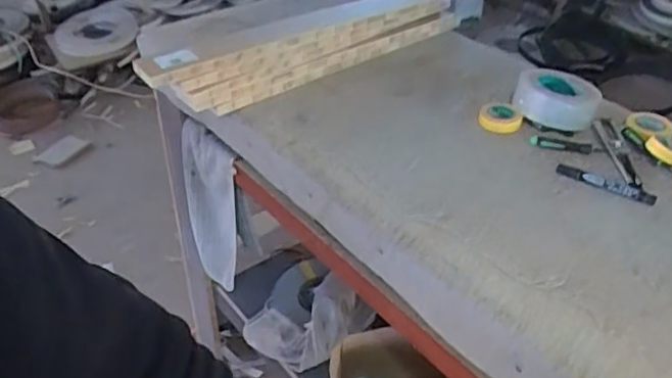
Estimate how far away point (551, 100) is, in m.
0.954
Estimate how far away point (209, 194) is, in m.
1.235
